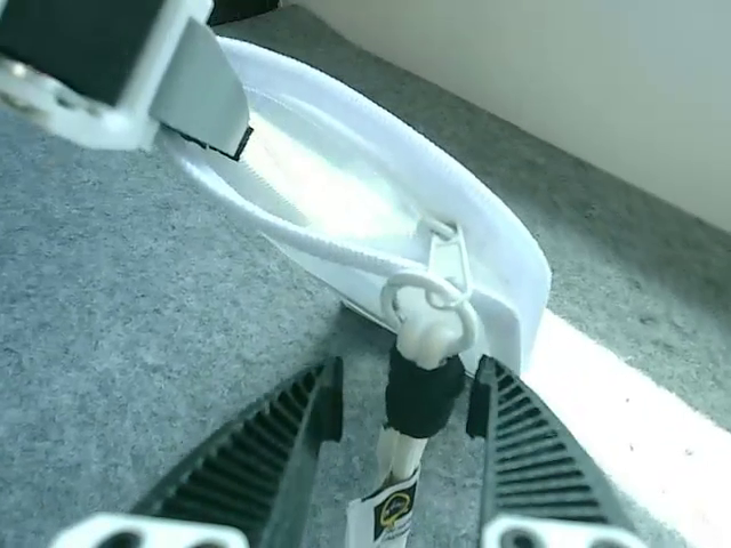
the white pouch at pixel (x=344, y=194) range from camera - 14.7 centimetres
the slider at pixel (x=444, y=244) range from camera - 12.5 centimetres
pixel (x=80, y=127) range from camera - 10.1 centimetres
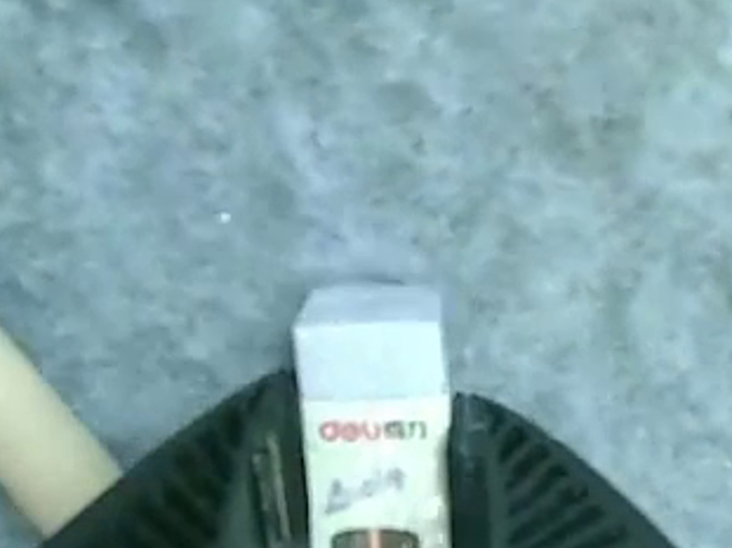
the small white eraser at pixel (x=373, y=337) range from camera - 10.9 centimetres
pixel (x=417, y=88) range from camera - 11.8 centimetres
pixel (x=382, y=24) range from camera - 11.6 centimetres
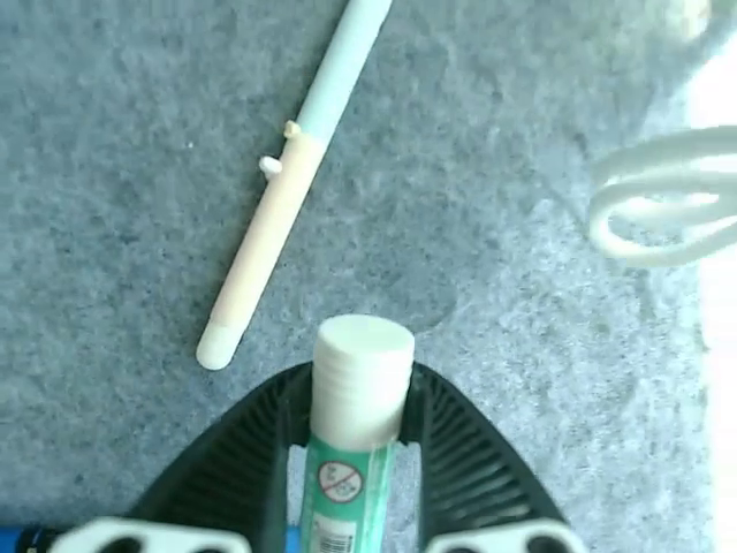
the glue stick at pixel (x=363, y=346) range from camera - 11.0 centimetres
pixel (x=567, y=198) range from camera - 18.4 centimetres
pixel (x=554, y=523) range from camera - 7.9 centimetres
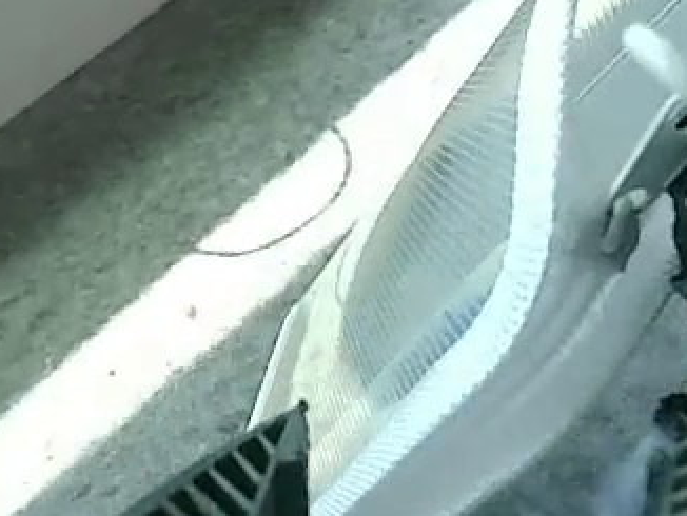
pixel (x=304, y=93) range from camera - 45.9 centimetres
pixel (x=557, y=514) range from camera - 27.7 centimetres
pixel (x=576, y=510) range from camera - 27.6 centimetres
